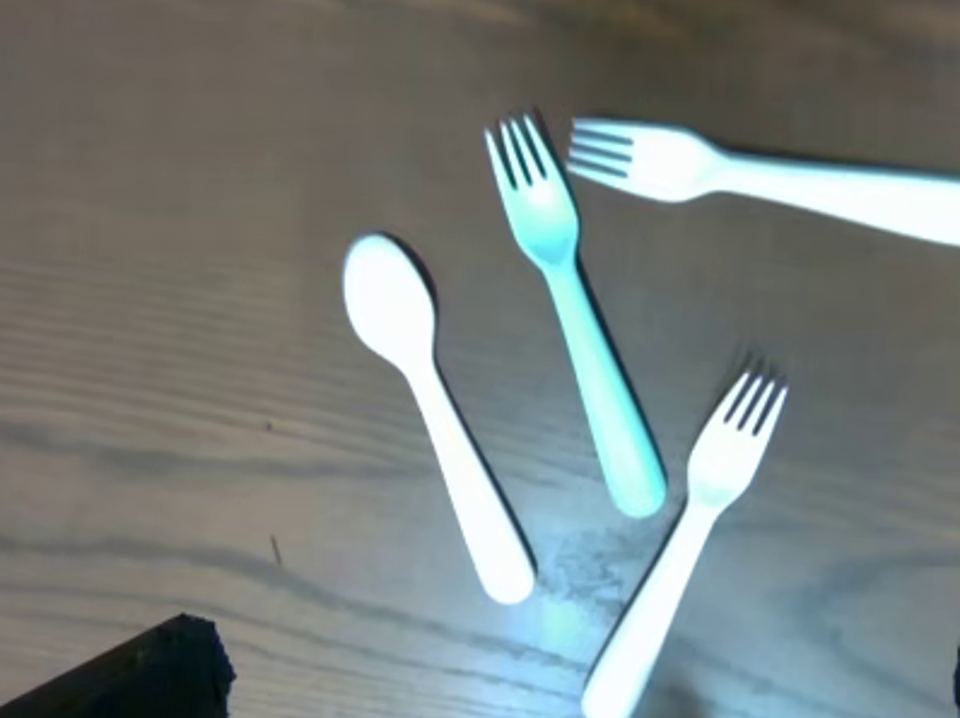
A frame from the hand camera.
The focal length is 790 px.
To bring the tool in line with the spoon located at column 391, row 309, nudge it left.
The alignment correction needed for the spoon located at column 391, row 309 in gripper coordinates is 3.0 inches left and 1.6 inches down.
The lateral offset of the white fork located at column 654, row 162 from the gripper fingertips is 1.1 inches right.
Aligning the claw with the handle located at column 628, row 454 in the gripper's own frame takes 0.7 inches right and 3.5 inches down.
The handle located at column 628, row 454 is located 8.5 inches from the end effector's fingertips.
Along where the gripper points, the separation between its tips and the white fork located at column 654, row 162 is 9.2 inches.
